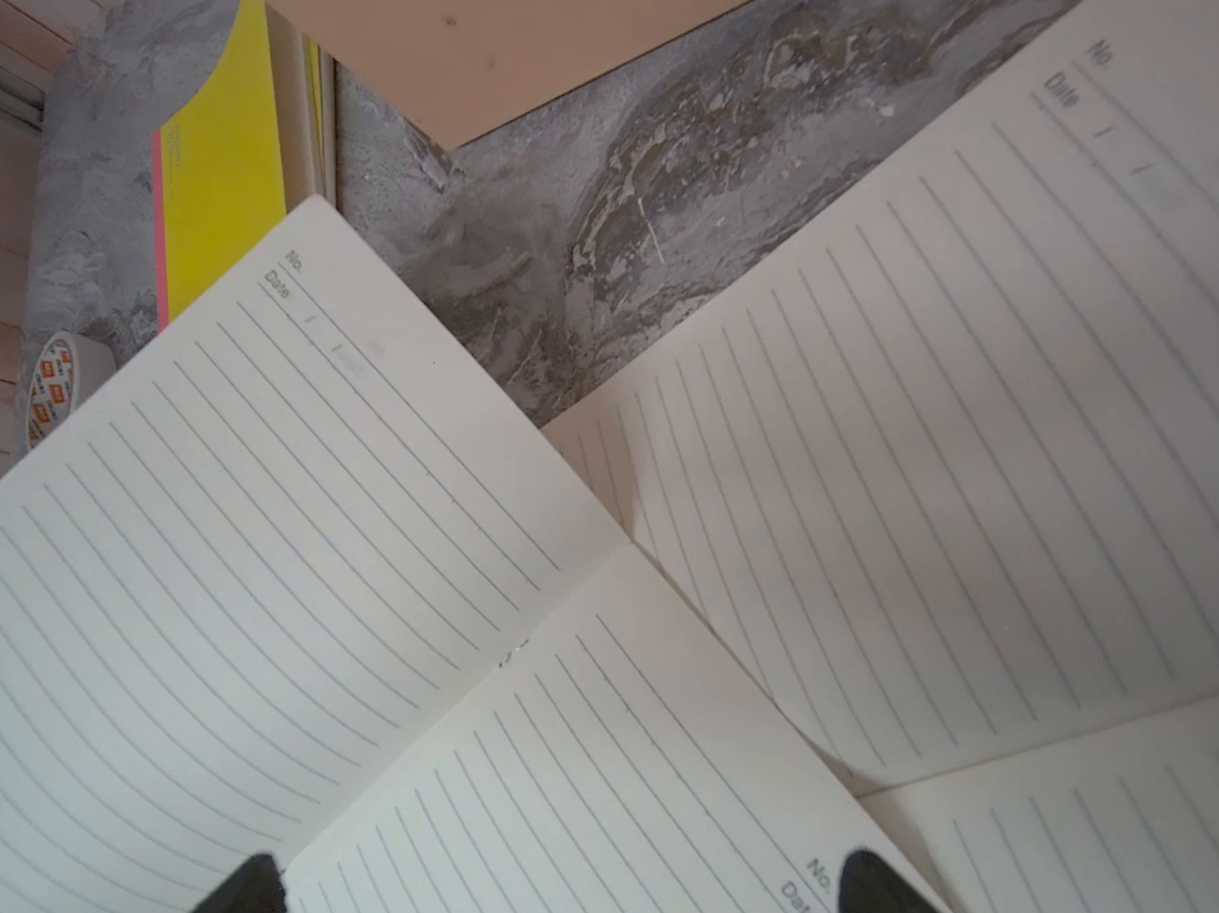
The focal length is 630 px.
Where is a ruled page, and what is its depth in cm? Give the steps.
Position in the image: (1061, 457)
Opposite edges: (984, 83), (1165, 707)
Span in the image = sqrt((1165 - 984)**2 + (707 - 83)**2) = 650 px
Physical span ~ 14.6 cm
Depth = focal length * physical span / span in the image = 630 * 14.6 / 650 = 14.2 cm
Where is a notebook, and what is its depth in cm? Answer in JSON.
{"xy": [1066, 523], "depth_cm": 14.3}
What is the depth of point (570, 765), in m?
0.198
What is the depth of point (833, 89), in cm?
18.5
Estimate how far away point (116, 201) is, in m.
0.477
